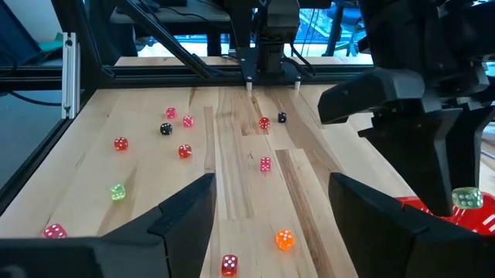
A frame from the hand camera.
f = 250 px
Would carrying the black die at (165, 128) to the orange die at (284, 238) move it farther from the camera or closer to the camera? Closer.
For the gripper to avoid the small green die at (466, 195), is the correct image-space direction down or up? Up.
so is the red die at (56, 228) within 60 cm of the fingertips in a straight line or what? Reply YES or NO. YES.
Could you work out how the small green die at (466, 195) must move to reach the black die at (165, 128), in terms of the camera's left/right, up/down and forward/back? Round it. 29 cm to the left; 6 cm up; 20 cm forward.
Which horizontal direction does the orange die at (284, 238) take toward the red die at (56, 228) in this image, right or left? Left.
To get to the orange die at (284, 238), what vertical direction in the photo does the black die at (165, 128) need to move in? Down.
